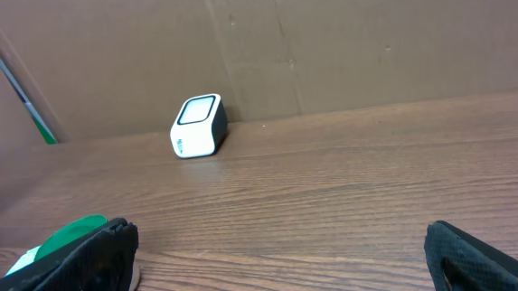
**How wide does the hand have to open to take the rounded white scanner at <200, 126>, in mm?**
118 millimeters

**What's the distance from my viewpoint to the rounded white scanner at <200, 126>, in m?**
0.565 meters

